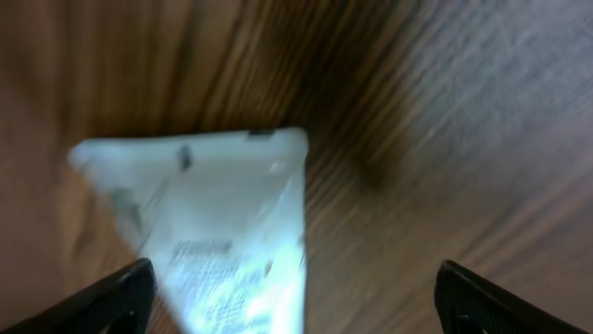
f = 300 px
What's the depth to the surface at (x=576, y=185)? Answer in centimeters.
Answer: The surface at (x=576, y=185) sits about 11.2 cm away.
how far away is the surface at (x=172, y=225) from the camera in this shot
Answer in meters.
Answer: Depth: 0.128 m.
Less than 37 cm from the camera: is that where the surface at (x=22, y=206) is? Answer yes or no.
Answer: Yes
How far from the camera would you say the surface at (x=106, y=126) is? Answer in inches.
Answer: Close to 4.4 in.
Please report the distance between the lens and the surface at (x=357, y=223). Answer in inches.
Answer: Somewhere near 5.4 in.
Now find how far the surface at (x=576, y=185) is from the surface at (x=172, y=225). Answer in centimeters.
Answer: About 16.0 cm.
